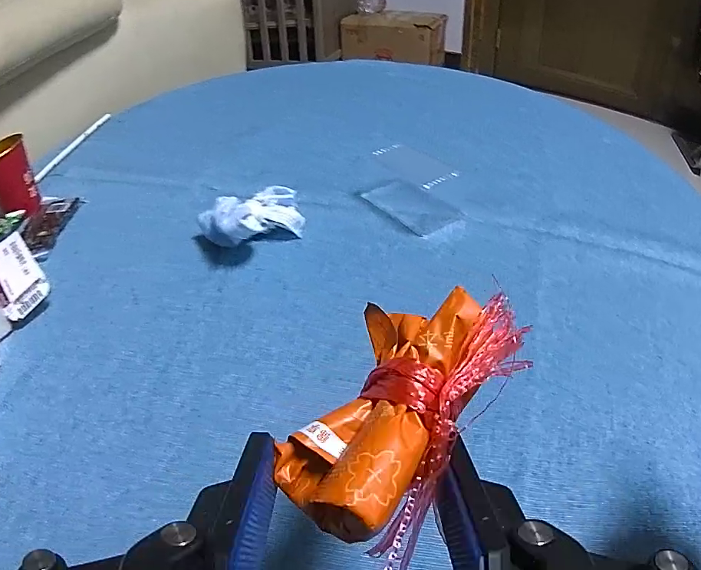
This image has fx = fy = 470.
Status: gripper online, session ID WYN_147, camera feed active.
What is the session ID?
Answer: The session ID is WYN_147.
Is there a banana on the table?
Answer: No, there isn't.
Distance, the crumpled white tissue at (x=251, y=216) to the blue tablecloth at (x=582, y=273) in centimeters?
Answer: 24.1
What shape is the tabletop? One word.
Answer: Round
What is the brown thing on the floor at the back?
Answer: A cardboard box
